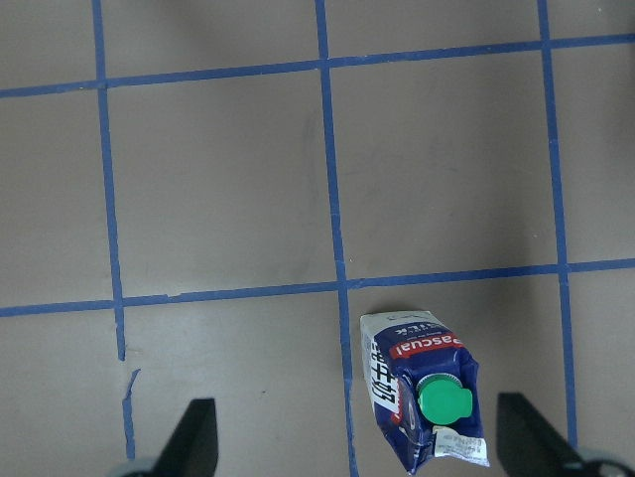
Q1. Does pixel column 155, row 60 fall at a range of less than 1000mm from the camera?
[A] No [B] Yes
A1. [B] Yes

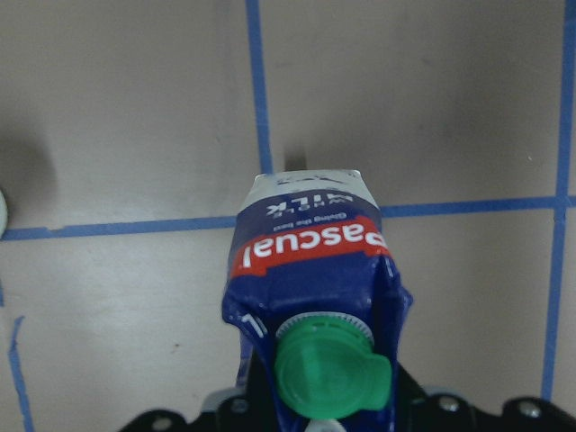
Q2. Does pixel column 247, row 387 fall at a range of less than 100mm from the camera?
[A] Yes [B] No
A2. [B] No

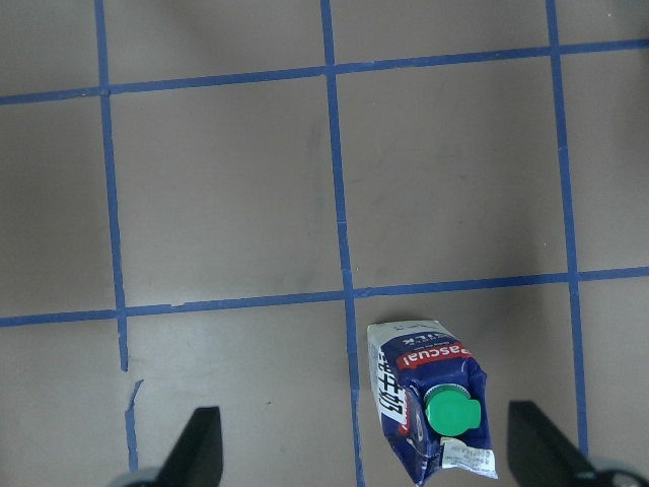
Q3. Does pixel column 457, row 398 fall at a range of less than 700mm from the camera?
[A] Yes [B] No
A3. [A] Yes

